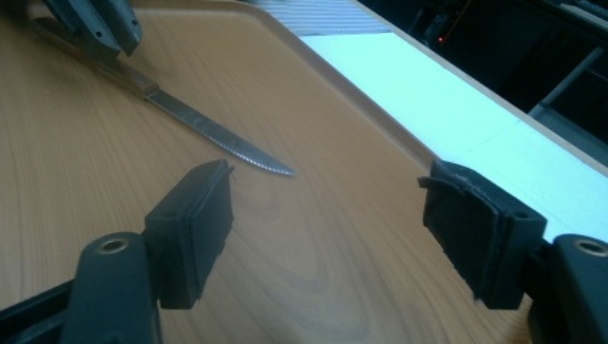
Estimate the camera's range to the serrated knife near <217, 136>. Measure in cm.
approximately 19.6 centimeters

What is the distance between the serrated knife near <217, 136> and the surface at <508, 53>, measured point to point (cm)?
approximately 174.8 centimeters

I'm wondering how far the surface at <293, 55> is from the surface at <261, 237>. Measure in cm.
approximately 21.0 centimeters

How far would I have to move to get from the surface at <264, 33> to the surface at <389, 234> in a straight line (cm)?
approximately 24.4 centimeters

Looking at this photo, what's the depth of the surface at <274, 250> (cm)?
approximately 15.6 centimeters

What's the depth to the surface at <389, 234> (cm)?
approximately 18.6 centimeters

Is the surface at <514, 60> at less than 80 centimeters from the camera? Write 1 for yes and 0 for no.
0

